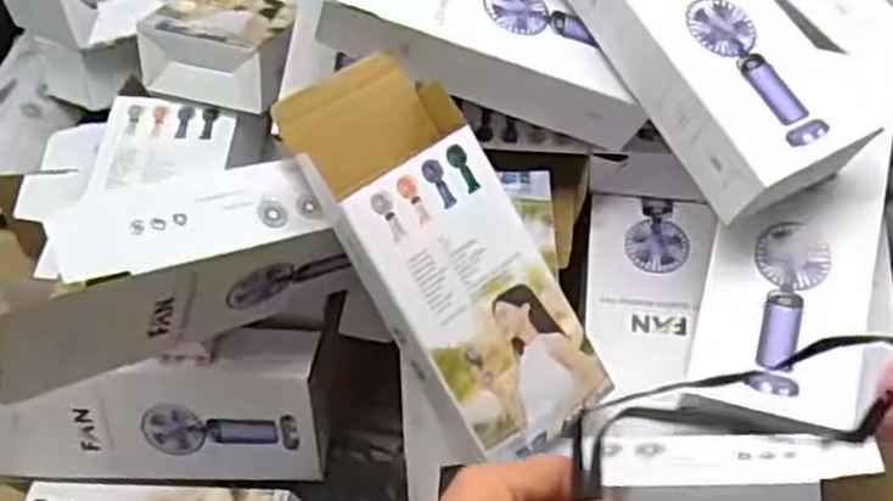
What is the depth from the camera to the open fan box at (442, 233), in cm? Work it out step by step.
Opposite edges: (338, 70), (546, 444)
Real size parallel to the image plane ≈ 26.1 cm
Size in pixels = √((546 − 338)² + (444 − 70)²) = 428 px
Focal length ≈ 880 px
Distance = focal length × real size ÷ size in pixels = 880 × 26.1 ÷ 428 = 53.7 cm
